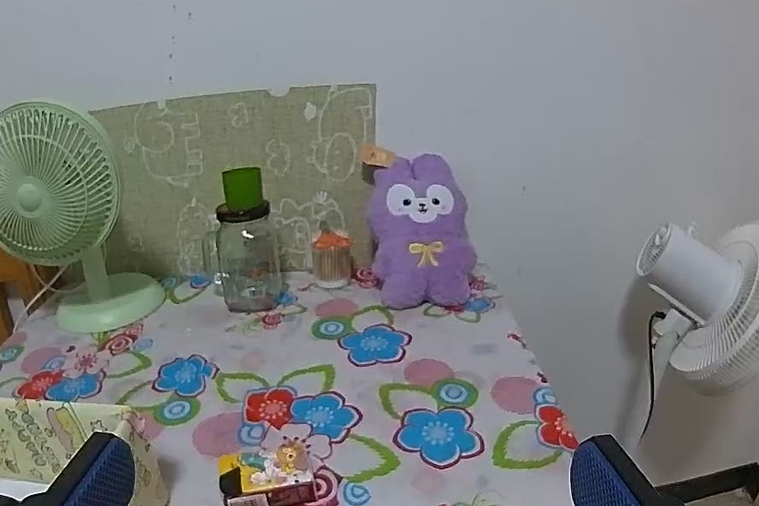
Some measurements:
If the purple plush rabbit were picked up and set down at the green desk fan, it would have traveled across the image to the left.
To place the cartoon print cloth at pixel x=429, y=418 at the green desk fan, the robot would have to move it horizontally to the left in the image.
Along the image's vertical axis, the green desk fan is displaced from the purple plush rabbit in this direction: up.
